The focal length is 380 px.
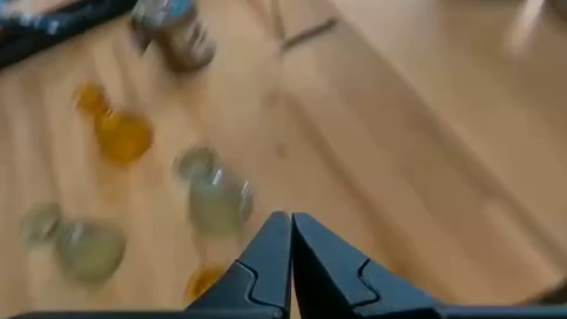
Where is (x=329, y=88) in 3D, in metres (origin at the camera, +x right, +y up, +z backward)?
(0.054, 0.085, -0.467)

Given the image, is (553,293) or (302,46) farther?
(302,46)

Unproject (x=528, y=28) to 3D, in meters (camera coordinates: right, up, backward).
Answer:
(0.173, 0.092, -0.280)

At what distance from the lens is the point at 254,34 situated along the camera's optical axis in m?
0.54

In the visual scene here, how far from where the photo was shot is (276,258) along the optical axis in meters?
0.07

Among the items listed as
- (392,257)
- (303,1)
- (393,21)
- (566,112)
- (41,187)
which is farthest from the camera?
(303,1)

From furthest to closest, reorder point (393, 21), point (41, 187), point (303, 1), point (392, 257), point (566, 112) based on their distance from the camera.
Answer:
point (303, 1), point (41, 187), point (392, 257), point (393, 21), point (566, 112)

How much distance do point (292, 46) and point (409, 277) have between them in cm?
32.2

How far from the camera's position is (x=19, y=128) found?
50.6cm

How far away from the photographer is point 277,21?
0.54m

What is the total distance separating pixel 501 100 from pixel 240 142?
27.0 centimetres

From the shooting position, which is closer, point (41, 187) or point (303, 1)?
point (41, 187)

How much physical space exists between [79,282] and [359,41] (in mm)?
356

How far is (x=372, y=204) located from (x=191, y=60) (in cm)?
29.6

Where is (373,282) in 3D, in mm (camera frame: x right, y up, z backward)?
(16, -21, -67)

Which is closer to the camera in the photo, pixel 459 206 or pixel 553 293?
pixel 553 293

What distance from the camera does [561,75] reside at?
0.26 m

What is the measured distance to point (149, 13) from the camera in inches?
17.62

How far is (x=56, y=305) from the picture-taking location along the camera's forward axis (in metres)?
0.37

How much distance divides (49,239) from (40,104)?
29.3 centimetres

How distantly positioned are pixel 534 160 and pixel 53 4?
719 mm

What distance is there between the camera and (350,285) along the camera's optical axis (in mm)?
66

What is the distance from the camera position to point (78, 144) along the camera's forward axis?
0.48m
